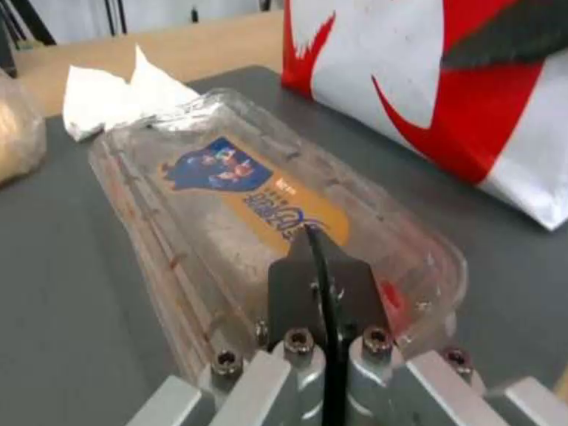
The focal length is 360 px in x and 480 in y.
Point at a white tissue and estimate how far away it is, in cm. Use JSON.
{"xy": [100, 101], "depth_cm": 30.1}
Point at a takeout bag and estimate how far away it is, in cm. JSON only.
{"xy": [538, 134], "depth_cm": 20.0}
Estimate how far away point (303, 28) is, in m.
0.32
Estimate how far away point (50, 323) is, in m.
0.17
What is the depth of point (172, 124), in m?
0.30
